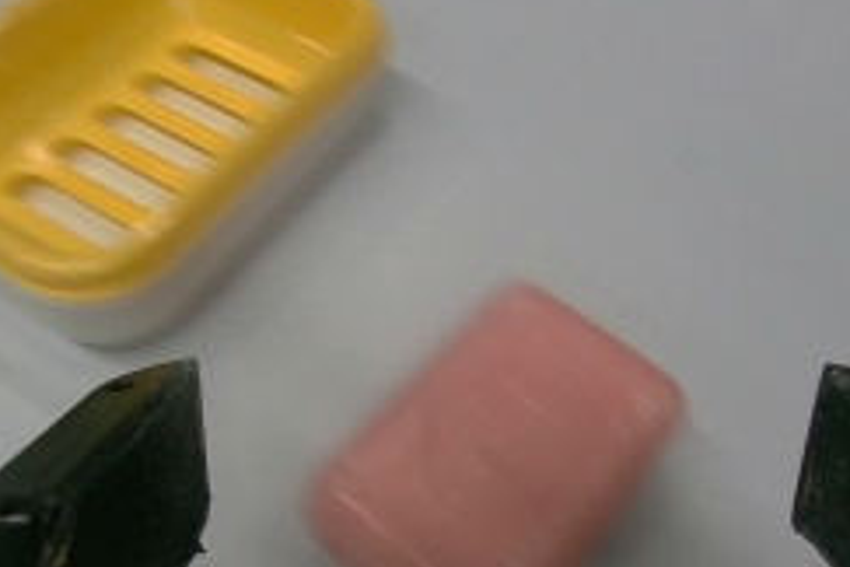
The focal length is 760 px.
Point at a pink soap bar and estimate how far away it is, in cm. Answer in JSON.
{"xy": [470, 498], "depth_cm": 15.1}
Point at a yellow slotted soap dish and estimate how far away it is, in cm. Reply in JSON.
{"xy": [89, 138], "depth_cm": 21.9}
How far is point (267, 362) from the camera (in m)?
0.199
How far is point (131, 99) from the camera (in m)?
0.227
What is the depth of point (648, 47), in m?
0.271
